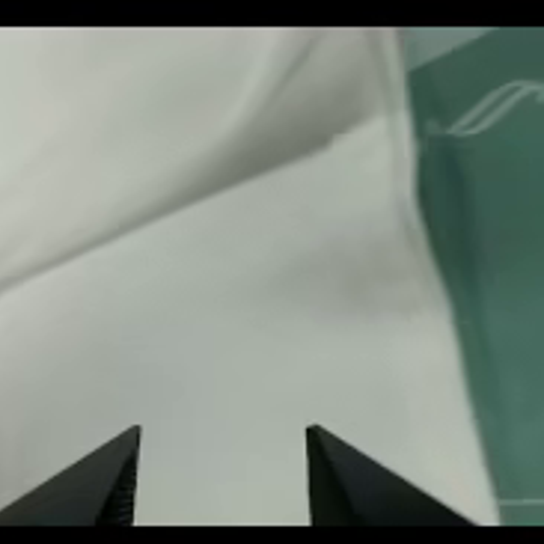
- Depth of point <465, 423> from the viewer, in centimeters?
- 22.7 cm
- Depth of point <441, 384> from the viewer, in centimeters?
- 22.9 cm
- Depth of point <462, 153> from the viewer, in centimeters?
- 20.7 cm
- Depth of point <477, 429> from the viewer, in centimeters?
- 22.5 cm
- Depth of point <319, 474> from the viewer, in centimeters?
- 17.7 cm
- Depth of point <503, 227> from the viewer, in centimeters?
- 20.5 cm
